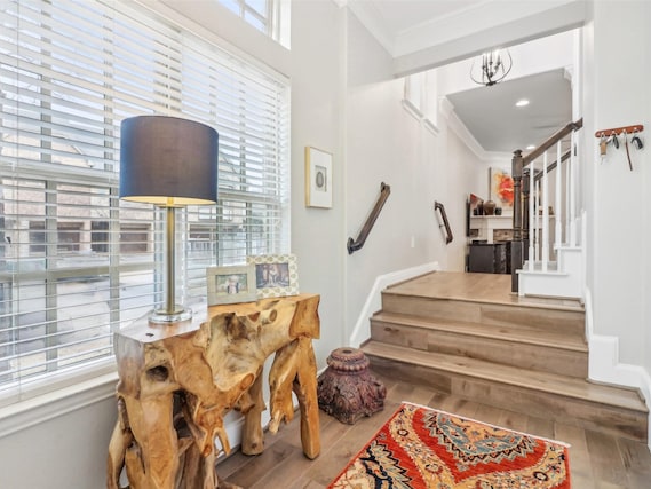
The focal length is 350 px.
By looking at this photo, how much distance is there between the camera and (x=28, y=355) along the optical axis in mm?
1077

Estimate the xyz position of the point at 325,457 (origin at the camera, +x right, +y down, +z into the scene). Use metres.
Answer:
(0.00, 1.07, 1.75)

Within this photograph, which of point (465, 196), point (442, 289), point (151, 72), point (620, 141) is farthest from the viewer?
point (465, 196)

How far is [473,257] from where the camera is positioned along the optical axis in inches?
259

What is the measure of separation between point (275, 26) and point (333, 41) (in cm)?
56

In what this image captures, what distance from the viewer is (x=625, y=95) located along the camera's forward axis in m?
2.13

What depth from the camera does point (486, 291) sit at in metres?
3.38

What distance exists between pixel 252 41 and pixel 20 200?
4.43 ft

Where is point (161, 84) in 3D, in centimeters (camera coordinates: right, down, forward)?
(-70, -68, 144)

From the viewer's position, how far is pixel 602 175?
85.6 inches

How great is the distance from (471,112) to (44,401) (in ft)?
20.3

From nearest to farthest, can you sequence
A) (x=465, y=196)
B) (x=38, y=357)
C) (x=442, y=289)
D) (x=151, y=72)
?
(x=38, y=357) < (x=151, y=72) < (x=442, y=289) < (x=465, y=196)

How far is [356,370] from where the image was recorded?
7.26ft

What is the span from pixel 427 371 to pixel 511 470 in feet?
2.92

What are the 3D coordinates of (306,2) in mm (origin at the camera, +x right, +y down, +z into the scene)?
(-129, -1551, 2223)

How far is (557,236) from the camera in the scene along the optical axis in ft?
10.5

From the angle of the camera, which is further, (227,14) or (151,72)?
(227,14)

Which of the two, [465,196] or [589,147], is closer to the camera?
[589,147]

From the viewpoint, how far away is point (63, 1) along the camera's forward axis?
1.13 metres

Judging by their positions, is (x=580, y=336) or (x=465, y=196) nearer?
(x=580, y=336)

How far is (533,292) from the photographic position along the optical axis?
3.10 metres

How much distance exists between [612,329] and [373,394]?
149 centimetres

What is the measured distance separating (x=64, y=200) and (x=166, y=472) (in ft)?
3.18
